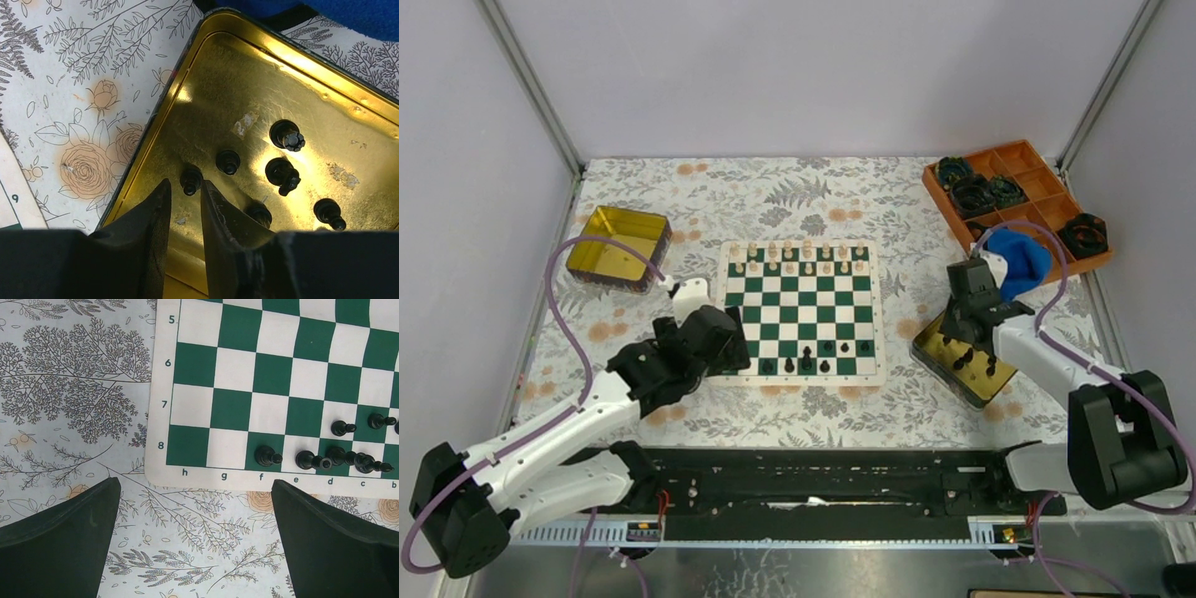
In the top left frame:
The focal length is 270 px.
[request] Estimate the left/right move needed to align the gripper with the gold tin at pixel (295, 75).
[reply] 6.6 cm right.
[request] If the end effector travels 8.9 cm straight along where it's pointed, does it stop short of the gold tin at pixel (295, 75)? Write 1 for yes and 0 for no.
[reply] 0
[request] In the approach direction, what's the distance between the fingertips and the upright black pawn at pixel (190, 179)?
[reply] ~1.9 cm.
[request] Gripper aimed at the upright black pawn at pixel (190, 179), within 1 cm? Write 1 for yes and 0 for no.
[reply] 0
